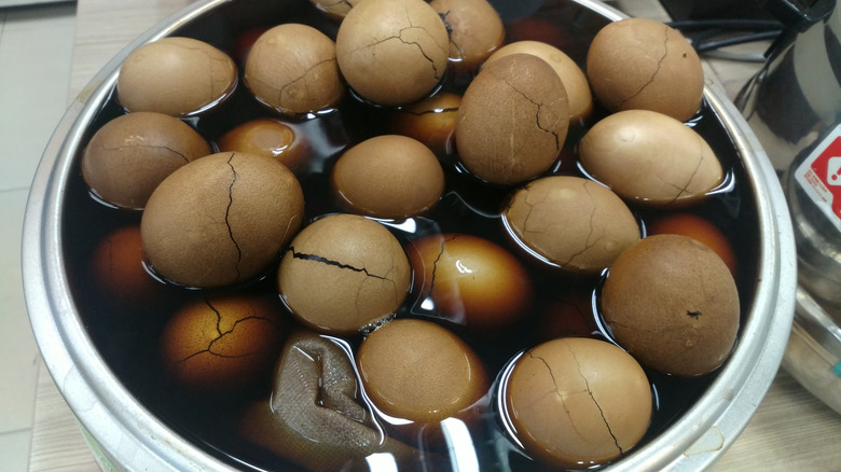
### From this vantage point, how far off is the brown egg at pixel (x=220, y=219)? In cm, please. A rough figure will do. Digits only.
27

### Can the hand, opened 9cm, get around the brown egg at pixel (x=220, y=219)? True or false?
True.

